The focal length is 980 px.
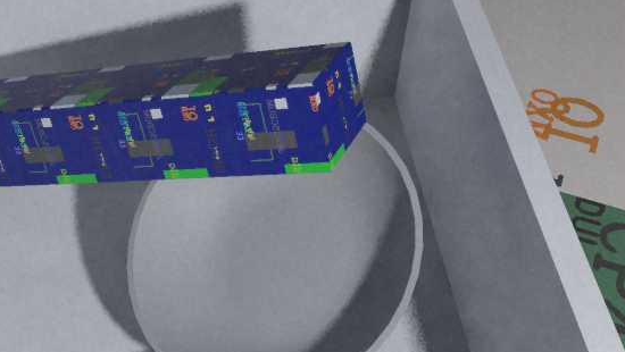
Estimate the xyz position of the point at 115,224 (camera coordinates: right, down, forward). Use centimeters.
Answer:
(-10.4, 2.5, 51.1)

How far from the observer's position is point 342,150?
1.254ft

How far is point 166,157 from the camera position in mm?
393

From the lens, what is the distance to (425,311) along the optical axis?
48.7 cm

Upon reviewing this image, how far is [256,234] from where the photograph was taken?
444 mm

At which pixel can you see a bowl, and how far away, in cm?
(276, 273), 43.5 cm

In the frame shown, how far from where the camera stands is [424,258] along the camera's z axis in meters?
0.510

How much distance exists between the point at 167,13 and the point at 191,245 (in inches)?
5.47

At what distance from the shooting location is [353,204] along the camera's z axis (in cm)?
43.2

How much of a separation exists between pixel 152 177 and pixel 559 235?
161 mm

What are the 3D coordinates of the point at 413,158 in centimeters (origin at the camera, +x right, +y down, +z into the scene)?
(5.6, -1.0, 55.6)

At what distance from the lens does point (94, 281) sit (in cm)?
48.6

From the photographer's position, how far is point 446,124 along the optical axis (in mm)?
488

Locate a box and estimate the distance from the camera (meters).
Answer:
(147, 122), 0.388 meters
